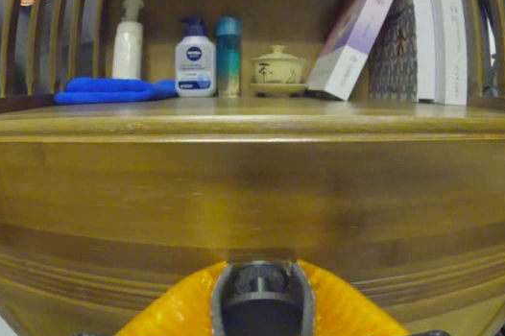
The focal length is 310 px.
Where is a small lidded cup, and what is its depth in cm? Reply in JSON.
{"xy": [278, 68], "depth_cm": 41.1}
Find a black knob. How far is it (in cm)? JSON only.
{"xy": [260, 310], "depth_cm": 11.0}
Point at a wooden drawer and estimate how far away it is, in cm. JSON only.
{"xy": [258, 204], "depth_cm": 15.1}
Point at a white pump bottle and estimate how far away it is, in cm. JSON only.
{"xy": [129, 41], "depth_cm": 43.6}
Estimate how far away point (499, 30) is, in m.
0.256
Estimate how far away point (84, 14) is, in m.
0.415
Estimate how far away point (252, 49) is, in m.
0.496
